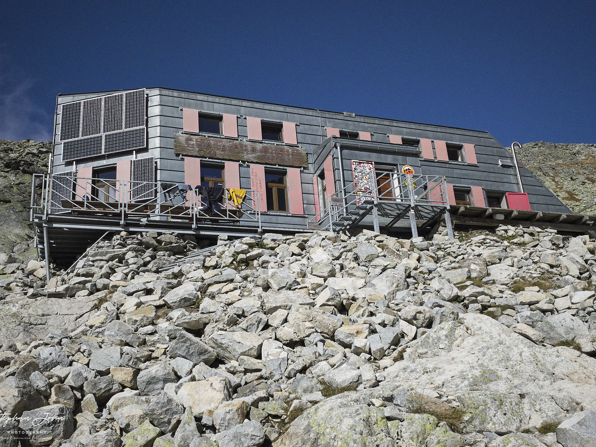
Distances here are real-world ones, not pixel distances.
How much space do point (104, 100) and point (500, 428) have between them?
18.2 metres

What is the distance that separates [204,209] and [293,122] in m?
6.31

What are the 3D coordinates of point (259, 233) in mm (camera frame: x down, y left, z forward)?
(363, 1362, 17232)

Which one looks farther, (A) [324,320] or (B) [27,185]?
(B) [27,185]

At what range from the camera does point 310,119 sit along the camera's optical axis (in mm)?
21418

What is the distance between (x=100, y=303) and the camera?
1184 cm

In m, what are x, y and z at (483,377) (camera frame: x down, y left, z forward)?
(2.28, -2.74, 7.23)

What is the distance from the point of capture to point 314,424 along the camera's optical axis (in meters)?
6.38

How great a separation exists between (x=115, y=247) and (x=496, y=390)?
38.6ft

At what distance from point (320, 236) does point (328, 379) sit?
7506 millimetres

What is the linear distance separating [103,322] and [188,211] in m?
6.85

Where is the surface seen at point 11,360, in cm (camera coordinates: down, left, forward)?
(241, 503, 868)

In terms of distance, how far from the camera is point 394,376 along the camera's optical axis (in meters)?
7.57

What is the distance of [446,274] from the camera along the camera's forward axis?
11688 millimetres

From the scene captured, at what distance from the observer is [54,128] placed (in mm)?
19085

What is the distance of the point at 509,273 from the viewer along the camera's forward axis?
11.8 meters

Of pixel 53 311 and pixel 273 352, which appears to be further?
pixel 53 311

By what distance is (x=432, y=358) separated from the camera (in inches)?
315

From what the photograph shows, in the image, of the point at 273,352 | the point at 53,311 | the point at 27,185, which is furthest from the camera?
the point at 27,185

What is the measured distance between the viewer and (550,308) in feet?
30.7

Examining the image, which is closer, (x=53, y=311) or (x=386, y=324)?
(x=386, y=324)

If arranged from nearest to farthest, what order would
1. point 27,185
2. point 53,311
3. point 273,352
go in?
point 273,352 < point 53,311 < point 27,185

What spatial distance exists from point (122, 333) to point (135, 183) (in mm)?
9660
